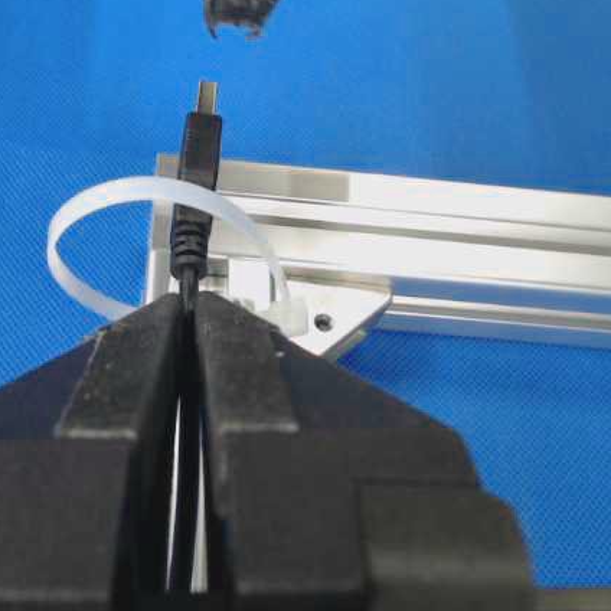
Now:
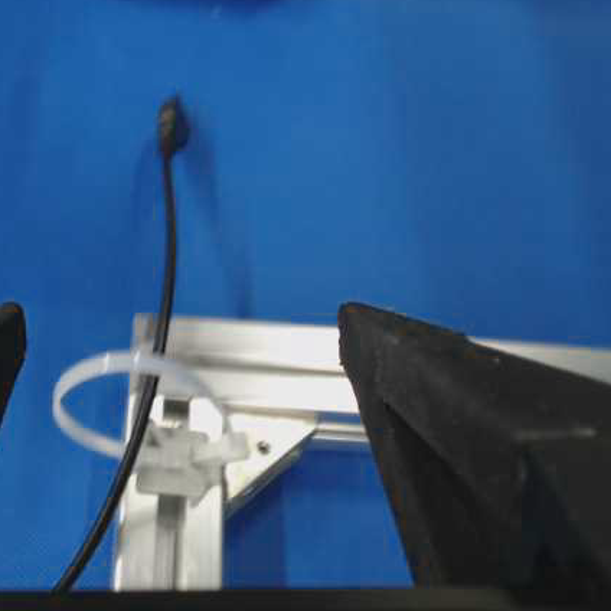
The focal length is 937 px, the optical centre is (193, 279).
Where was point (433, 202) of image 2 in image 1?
[530, 34]
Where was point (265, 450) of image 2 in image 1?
[327, 324]
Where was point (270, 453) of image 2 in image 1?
[333, 328]
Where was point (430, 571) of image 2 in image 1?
on the gripper
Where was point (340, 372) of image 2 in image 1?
[425, 229]
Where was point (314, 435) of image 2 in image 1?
[387, 310]
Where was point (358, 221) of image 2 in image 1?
[437, 54]
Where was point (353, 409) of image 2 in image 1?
[439, 278]
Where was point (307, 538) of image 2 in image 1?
hidden
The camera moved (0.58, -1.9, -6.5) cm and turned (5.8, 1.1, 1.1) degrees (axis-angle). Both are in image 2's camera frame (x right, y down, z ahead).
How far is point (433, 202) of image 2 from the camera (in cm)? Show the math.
In image 1: (530, 34)
Lens distortion: small
Corrected for the turn = (530, 34) rotated by (-5.8, -1.1, -1.1) degrees = (499, 128)
Disparity in y = 128 - 202 = -74 px
Pixels from centre = 128 - 279 = -151 px
Depth = (focal length · move down - pixels from centre · move ahead) / disparity = (937 · (-1.9) - (-151) · (-6.5)) / (-74) = (-1780.3 - 981.5) / (-74) = -2761.8 / (-74) = 37.3 cm
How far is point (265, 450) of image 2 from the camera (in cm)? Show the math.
In image 1: (327, 324)
Lens distortion: small
Corrected for the turn = (327, 324) rotated by (-5.8, -1.1, -1.1) degrees = (312, 417)
Disparity in x = 312 - 265 = 47 px
Pixels from centre = 312 - 193 = 119 px
Depth = (focal length · move right - pixels from centre · move ahead) / disparity = (937 · 0.58 - 119 · (-6.5)) / 47 = (543.46 - (-773.5)) / 47 = 1316.96 / 47 = 28.0 cm
